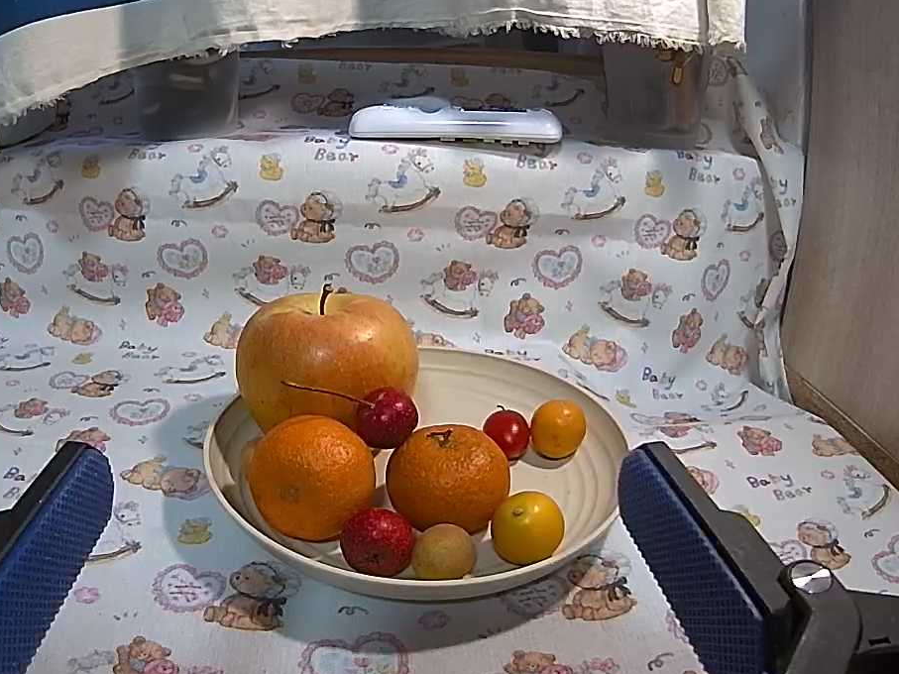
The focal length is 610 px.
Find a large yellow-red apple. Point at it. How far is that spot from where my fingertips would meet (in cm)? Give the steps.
Where the fingertips would meet: at (372, 436), depth ≈ 12.9 cm
Large yellow-red apple: at (354, 345), depth ≈ 25.6 cm
Forward = object depth - fingertip depth = 25.6 - 12.9 = 12.7 cm
Right of the fingertips ≈ -0.7 cm
Down from the fingertips ≈ -0.4 cm
Distance = sqrt(forward^2 + right^2 + down^2) = sqrt(12.7^2 + (-0.7)^2 + (-0.4)^2) = 12.7 cm
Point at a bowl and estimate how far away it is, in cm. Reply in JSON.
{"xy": [458, 386], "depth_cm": 34.5}
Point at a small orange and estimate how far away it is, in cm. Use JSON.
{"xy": [309, 470], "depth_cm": 21.8}
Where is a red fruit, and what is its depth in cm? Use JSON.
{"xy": [376, 537], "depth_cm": 20.4}
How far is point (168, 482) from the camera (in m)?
0.27
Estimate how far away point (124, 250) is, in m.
0.41
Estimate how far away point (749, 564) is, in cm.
6.5
